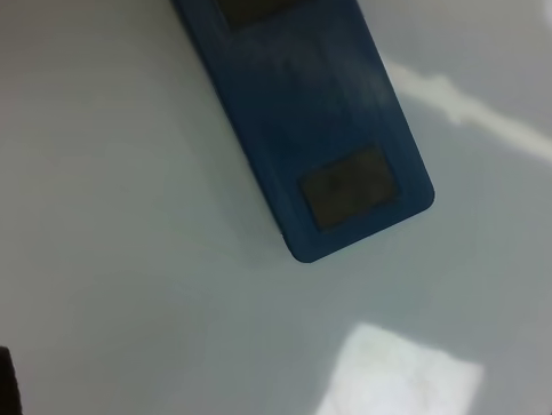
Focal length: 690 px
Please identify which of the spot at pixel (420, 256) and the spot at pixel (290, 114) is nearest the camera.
spot at pixel (290, 114)
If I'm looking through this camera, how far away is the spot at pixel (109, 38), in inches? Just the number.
9.5
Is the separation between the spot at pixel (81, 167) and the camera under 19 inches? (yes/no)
Yes
